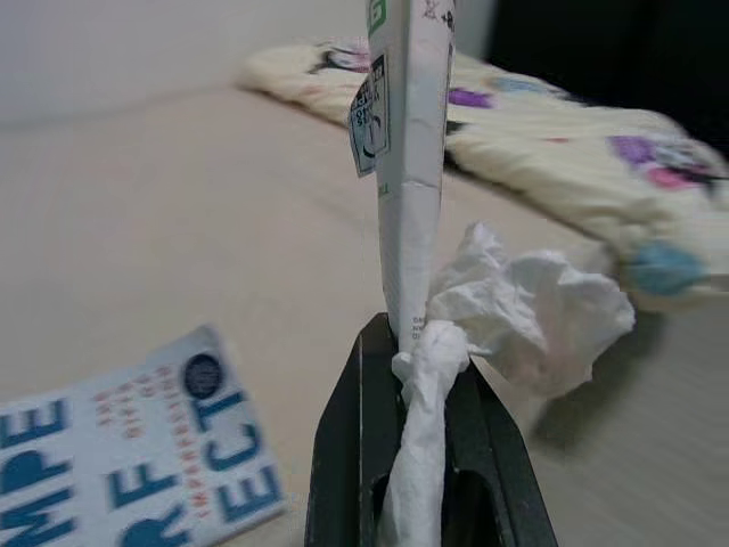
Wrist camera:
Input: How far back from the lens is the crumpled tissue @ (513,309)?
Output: ~0.09m
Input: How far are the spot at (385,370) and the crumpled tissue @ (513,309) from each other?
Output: ~0.03m
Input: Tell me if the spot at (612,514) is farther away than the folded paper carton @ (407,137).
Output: yes
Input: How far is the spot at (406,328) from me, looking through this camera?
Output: ~0.08m
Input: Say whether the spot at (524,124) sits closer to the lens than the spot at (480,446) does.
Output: no
